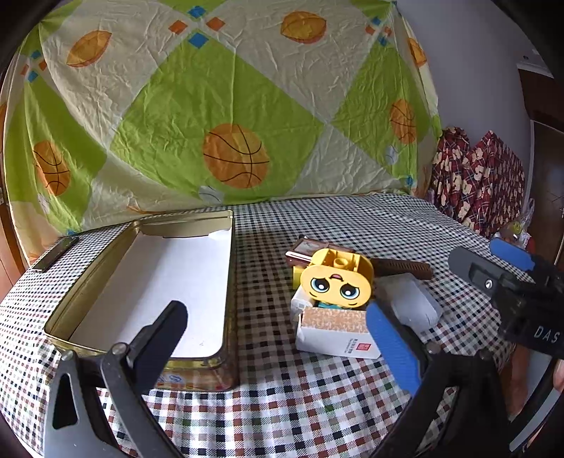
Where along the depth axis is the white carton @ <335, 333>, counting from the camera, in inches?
Approx. 5.9 inches.

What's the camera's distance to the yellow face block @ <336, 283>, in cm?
Approx. 17.3 centimeters.

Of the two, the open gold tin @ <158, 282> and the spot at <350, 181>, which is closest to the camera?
The open gold tin @ <158, 282>.

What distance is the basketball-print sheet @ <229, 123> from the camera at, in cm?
Approx. 42.6 centimeters.

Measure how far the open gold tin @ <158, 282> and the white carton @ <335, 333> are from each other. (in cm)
Approx. 22.9 centimeters.

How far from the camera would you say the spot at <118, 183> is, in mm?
Approx. 413 millimeters.

